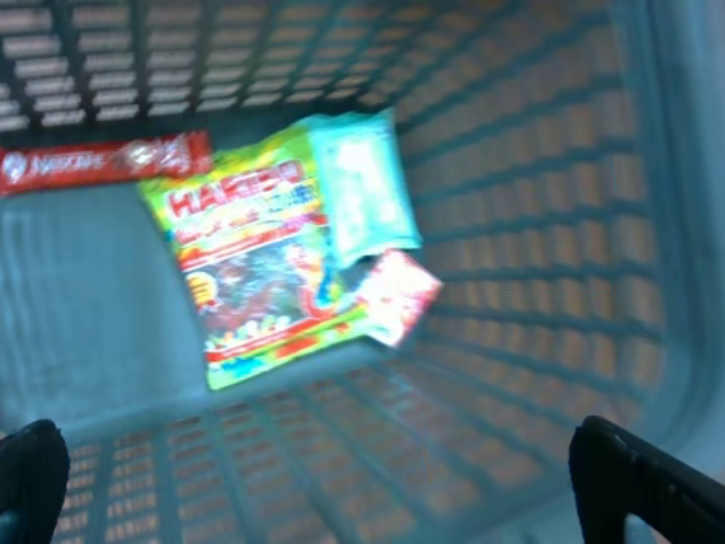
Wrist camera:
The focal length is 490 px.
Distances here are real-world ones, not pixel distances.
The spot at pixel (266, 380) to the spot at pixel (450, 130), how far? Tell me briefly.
~9.6 in
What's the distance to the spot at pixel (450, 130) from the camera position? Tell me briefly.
15.2 in from the camera.
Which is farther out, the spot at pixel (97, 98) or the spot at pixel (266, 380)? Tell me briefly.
The spot at pixel (266, 380) is deeper.
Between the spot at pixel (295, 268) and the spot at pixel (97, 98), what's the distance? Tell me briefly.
Around 7.0 in, point to point.
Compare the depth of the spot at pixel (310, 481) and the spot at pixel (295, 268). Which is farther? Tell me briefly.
That would be the spot at pixel (295, 268).
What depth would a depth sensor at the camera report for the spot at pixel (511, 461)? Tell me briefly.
10.5 in from the camera.
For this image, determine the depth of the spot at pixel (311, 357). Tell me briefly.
Looks like 15.9 in.
